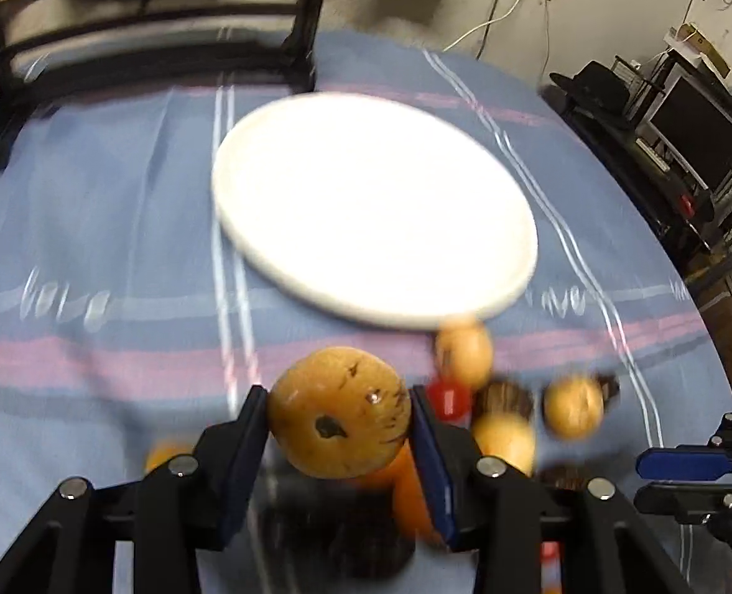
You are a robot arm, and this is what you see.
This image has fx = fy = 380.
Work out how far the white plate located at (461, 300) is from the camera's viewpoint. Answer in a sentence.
Looking through the camera, the white plate located at (461, 300) is about 9.7 in away.
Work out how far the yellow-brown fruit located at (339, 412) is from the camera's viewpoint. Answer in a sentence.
Looking through the camera, the yellow-brown fruit located at (339, 412) is about 4.1 in away.
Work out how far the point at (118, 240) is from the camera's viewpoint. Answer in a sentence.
Looking through the camera, the point at (118, 240) is about 8.7 in away.
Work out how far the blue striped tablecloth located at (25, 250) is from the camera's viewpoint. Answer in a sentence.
Looking through the camera, the blue striped tablecloth located at (25, 250) is about 7.6 in away.
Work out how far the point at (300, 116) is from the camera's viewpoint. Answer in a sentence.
Looking through the camera, the point at (300, 116) is about 12.4 in away.
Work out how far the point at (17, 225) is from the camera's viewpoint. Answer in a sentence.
Looking through the camera, the point at (17, 225) is about 7.9 in away.
